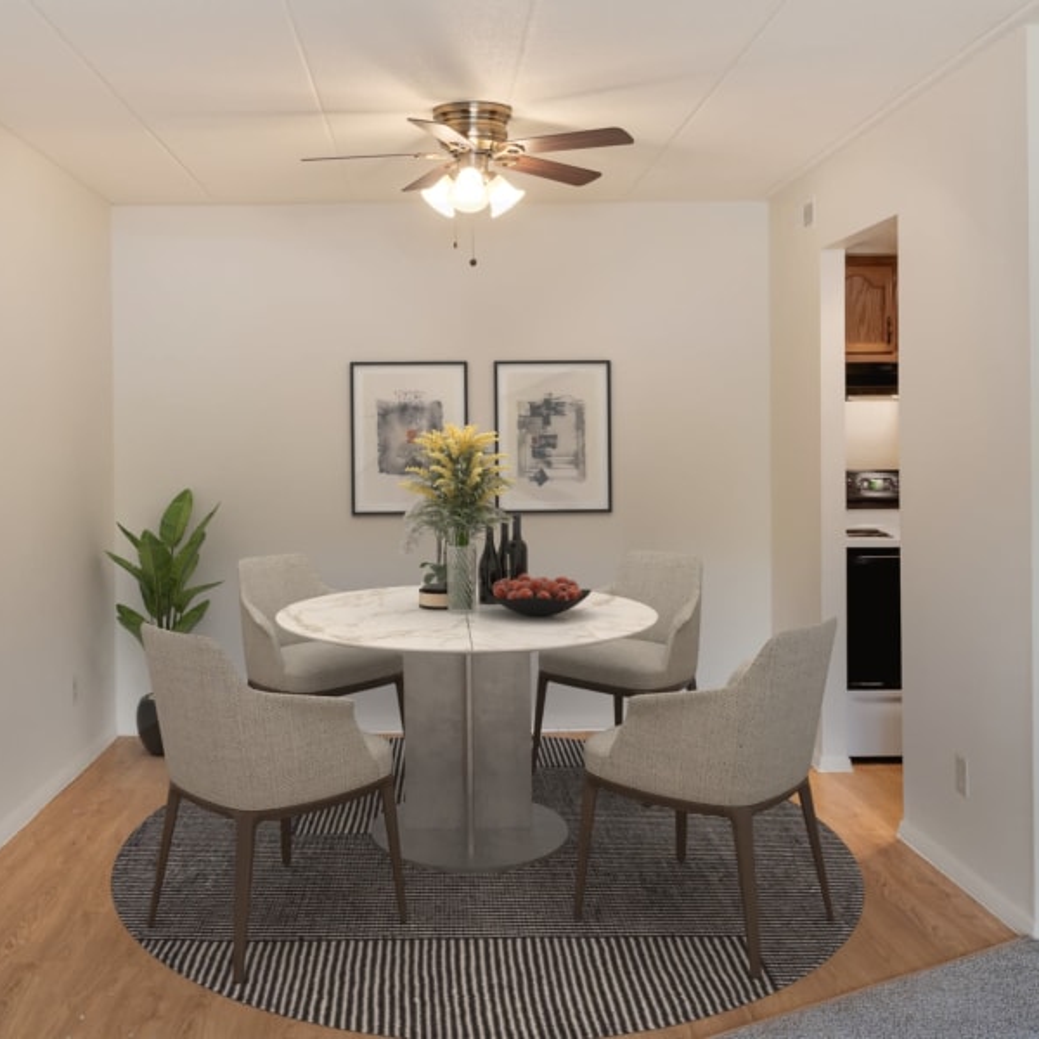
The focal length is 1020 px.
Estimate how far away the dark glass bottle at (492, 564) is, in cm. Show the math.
Edge pixels: (492, 525), (491, 603)
Actual size: about 28.0 cm
Apparent size = sqrt((492 - 491)^2 + (603 - 525)^2) = 78 px
Depth = focal length * actual size / apparent size = 1020 * 28.0 / 78 = 366.2 cm
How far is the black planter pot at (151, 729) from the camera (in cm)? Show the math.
Edge pixels: (144, 694), (154, 757)
Actual size: about 28.5 cm
Apparent size = sqrt((154 - 144)^2 + (757 - 694)^2) = 64 px
Depth = focal length * actual size / apparent size = 1020 * 28.5 / 64 = 454.2 cm
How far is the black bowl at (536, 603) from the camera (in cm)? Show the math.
Edge pixels: (495, 601), (589, 593)
Actual size: about 30.2 cm
Apparent size = sqrt((589 - 495)^2 + (601 - 593)^2) = 94 px
Depth = focal length * actual size / apparent size = 1020 * 30.2 / 94 = 327.7 cm
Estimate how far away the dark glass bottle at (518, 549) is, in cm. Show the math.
Edge pixels: (515, 513), (517, 577)
Actual size: about 23.3 cm
Apparent size = sqrt((517 - 515)^2 + (577 - 513)^2) = 64 px
Depth = focal length * actual size / apparent size = 1020 * 23.3 / 64 = 371.3 cm
